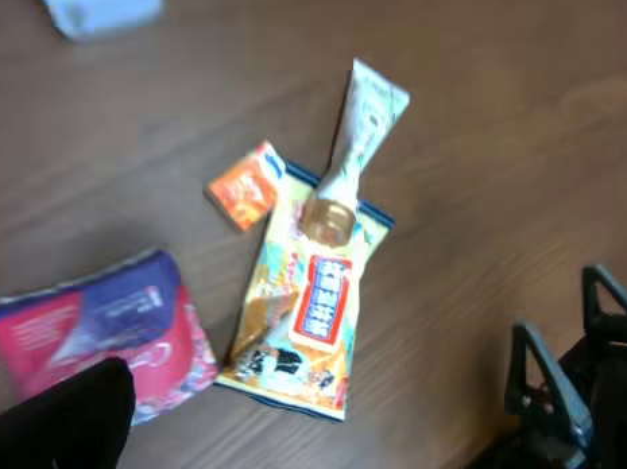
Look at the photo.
am i left of the yellow snack bag at [291, 355] Answer: no
am i left of the Pantene tube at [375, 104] Answer: yes
Along the approach direction, how far must the gripper still advance to reach the Pantene tube? Reply in plain English. Answer: The approach depth from the fingertips to the Pantene tube is about 16.1 inches.
Tell me whether the jaws would still fall short of the yellow snack bag at [291, 355] once pushed 20 inches along their axis. Answer: no
